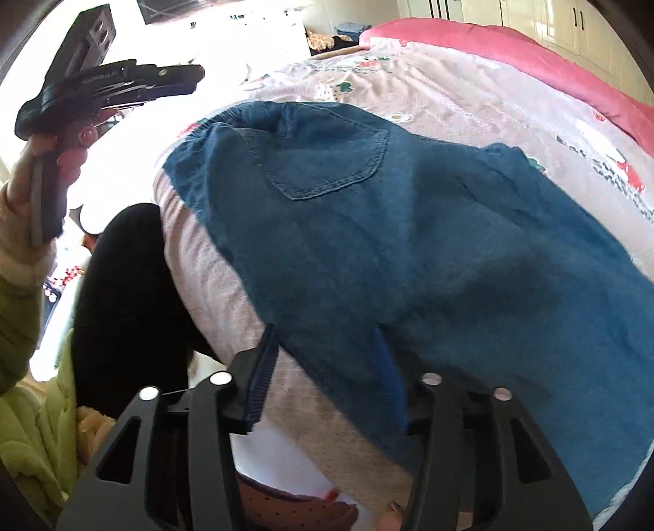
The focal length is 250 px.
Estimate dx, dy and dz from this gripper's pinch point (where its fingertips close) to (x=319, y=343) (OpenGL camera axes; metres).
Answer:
(-0.004, 0.001, 0.013)

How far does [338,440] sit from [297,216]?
13.0 centimetres

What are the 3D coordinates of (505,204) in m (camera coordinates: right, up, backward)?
(0.113, 0.040, -0.123)

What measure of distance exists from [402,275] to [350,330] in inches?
1.44

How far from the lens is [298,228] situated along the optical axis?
14.1 centimetres

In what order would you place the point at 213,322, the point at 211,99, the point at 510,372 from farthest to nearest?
the point at 211,99, the point at 213,322, the point at 510,372

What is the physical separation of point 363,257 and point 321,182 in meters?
0.062

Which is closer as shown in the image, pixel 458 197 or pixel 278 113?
pixel 458 197

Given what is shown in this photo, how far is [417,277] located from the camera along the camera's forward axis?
0.370ft

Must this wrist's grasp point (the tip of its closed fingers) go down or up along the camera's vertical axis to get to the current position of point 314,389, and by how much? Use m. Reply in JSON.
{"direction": "down", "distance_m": 0.029}

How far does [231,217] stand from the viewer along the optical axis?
0.479ft

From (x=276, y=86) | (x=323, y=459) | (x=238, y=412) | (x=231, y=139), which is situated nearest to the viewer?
(x=238, y=412)

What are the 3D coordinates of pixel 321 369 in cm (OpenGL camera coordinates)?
(-0.2, -4.8, -11.4)

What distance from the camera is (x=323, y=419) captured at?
11.9 centimetres

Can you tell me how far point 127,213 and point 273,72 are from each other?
0.511m

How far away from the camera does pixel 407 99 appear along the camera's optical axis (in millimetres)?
278

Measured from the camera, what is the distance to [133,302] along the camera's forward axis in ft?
0.693

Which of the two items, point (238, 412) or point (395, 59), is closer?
point (238, 412)

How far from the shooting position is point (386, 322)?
112mm

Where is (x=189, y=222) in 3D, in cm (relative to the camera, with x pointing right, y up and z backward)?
(-13.7, 4.7, -22.6)

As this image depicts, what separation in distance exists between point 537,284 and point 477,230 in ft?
0.146

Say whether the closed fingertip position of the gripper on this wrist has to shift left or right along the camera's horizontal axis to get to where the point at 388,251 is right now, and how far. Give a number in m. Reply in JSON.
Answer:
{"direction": "right", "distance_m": 0.031}

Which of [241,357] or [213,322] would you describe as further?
[213,322]

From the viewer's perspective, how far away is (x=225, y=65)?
978mm

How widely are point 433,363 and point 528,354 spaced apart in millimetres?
50

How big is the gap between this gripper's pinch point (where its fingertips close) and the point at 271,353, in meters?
0.036

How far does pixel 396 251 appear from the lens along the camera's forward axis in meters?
0.123
